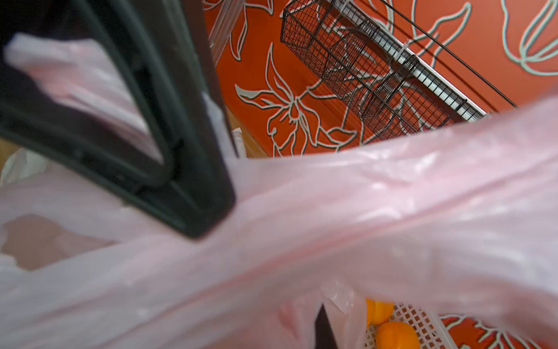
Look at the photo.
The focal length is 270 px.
In this photo, of point (330, 44) and point (396, 339), the more distant one is point (330, 44).
Looking through the camera, point (26, 50) is about 0.071 meters away.
The estimated distance from point (376, 16) to point (432, 92) is 0.194 meters.
Point (503, 13) appears at a camera distance of 0.415 meters.
